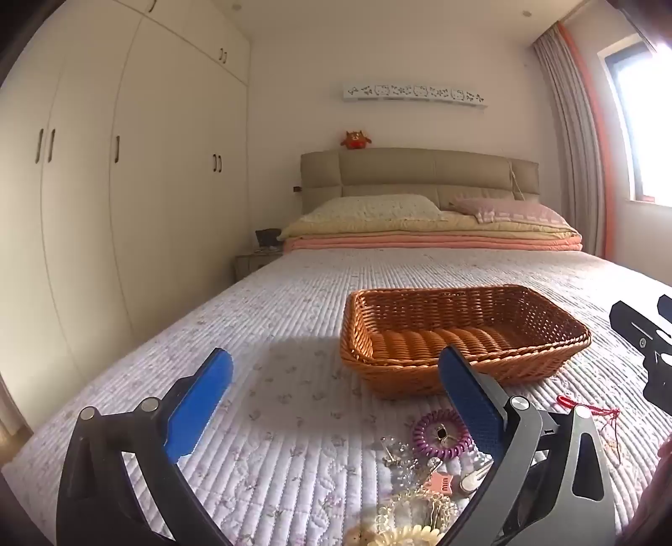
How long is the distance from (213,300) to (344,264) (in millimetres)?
449

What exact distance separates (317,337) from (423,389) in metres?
0.189

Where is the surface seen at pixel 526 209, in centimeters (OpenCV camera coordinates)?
(107.3, -38.4, 113.1)

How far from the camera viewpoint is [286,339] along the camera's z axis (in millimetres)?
364

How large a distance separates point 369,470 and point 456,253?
1.002 m

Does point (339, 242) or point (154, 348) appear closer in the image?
point (154, 348)

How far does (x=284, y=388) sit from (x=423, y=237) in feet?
3.466

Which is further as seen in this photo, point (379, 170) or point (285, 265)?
point (379, 170)

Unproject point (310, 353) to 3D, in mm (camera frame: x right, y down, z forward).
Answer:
(-34, 99, 326)

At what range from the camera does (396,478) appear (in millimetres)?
142

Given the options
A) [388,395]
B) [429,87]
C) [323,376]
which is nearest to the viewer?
[388,395]

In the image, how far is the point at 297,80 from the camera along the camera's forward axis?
1672mm

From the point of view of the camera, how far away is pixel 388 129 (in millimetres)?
1694

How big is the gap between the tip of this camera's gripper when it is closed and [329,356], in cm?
19.8

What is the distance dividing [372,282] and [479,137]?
1.790 metres

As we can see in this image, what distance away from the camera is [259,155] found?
189.1 cm

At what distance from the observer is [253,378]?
0.272 m

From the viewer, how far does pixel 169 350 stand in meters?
0.322

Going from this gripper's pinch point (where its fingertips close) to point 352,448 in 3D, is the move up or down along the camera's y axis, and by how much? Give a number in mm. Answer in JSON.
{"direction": "down", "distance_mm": 103}

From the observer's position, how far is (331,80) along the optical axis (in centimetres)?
164.1

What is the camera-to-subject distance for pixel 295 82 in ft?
5.510

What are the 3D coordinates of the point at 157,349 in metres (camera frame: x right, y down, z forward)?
(-0.278, 0.112, 0.322)

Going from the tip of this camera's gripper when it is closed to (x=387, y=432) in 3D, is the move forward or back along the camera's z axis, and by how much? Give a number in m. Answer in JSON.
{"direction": "forward", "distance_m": 0.060}

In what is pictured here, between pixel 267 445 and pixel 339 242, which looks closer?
pixel 267 445

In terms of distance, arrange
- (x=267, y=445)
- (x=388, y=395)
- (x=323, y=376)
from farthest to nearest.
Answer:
(x=323, y=376) > (x=388, y=395) > (x=267, y=445)

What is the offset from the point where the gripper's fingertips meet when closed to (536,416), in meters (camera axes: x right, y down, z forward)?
(0.058, 0.005, -0.081)

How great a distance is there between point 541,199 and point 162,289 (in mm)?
2753
